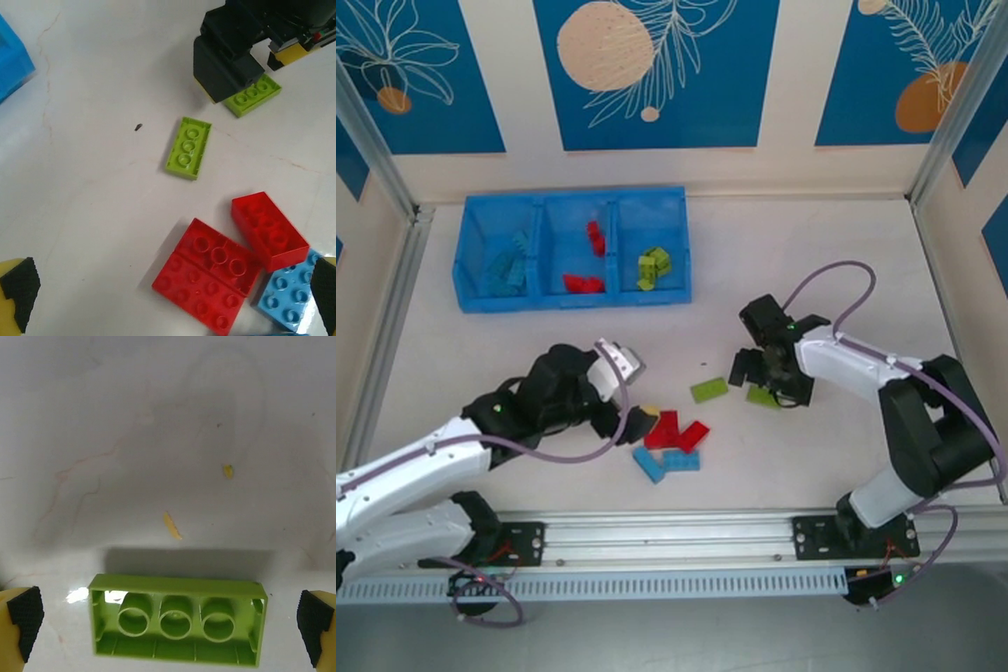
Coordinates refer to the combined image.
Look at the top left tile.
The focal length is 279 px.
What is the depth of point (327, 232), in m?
0.249
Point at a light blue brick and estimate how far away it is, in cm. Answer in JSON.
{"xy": [289, 296], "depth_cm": 20.5}
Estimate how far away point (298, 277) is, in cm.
21.2
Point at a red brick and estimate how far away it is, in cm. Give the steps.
Pixel: (269, 229)
Opposite edges: (245, 196), (292, 265)
Apparent span = sqrt((292 - 245)**2 + (265 - 196)**2) = 83 px
Real span ~ 6.5 cm
Depth = focal length * real span / apparent span = 279 * 6.5 / 83 = 21.8 cm
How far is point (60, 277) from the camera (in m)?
0.223
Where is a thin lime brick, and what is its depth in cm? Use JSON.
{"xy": [188, 147], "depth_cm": 27.7}
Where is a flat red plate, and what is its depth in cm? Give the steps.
Pixel: (215, 276)
Opposite edges: (162, 269), (235, 318)
Apparent span = sqrt((235 - 162)**2 + (318 - 269)**2) = 88 px
Real span ~ 6.2 cm
Depth = focal length * real span / apparent span = 279 * 6.2 / 88 = 19.7 cm
